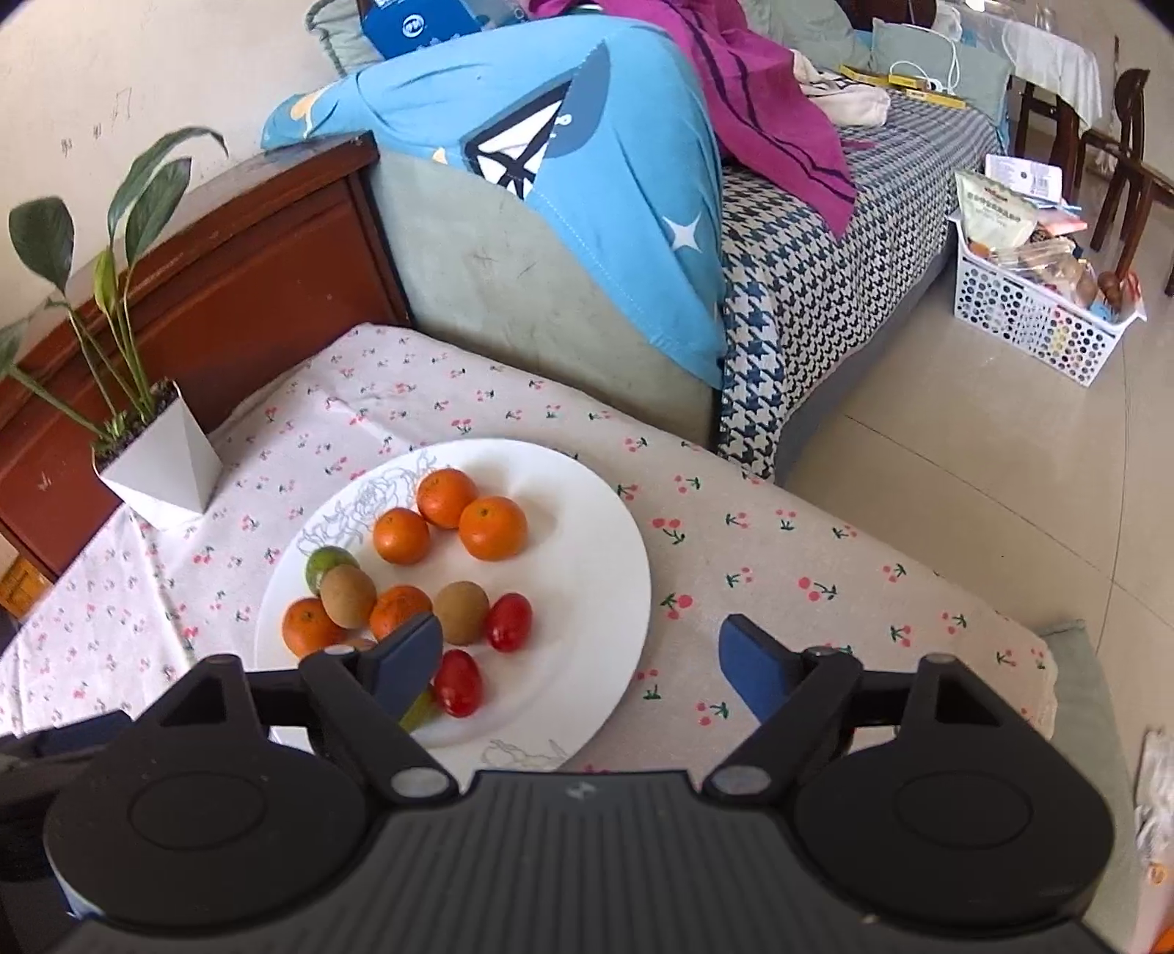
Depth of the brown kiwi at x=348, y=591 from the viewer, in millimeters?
232 millimeters

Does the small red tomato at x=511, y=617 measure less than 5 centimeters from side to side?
yes

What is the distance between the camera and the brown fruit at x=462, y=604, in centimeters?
23.1 centimeters

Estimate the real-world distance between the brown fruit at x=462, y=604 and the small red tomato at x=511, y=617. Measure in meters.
0.022 meters

